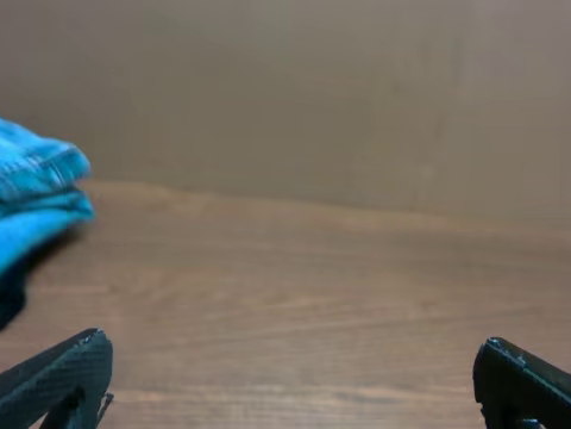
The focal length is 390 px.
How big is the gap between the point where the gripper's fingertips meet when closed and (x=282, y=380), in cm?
26.0

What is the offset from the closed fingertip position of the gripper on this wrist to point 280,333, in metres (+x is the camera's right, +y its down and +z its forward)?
(-0.007, 0.082, 0.285)

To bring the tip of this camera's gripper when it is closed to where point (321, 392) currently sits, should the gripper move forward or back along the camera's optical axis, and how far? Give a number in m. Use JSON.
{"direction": "forward", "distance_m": 0.232}

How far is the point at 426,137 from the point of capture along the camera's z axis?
63.8 cm

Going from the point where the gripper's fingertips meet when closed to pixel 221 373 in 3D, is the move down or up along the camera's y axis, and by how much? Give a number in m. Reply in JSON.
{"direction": "down", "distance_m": 0.100}

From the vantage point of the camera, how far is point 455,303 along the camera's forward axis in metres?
0.473

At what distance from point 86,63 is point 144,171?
0.163 m

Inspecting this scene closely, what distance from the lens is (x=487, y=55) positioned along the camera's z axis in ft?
1.939

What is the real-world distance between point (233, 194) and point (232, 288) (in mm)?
229

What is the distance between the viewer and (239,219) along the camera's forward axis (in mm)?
557

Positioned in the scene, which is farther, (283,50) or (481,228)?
(481,228)

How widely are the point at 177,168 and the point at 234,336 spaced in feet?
1.057

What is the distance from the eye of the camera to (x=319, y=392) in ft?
1.073

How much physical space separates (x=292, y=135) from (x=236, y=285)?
10.73 inches

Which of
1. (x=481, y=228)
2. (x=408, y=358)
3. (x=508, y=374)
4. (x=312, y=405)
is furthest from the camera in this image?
(x=481, y=228)

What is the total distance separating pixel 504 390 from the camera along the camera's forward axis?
8.2 centimetres

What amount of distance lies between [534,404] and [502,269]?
569 millimetres

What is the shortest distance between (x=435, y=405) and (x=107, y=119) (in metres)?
0.536

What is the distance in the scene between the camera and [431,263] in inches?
21.50

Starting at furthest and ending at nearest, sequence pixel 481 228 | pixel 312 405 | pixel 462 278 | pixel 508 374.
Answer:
pixel 481 228
pixel 462 278
pixel 312 405
pixel 508 374

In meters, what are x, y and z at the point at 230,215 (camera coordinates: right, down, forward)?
(-0.080, 0.001, 0.563)

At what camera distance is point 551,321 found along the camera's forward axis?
47.7 cm

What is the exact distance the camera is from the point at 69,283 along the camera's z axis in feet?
1.274

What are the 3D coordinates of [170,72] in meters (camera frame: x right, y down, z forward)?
(-0.158, -0.196, 0.536)

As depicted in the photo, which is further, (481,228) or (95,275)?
(481,228)

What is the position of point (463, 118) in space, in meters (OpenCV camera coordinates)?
(0.296, -0.159, 0.632)
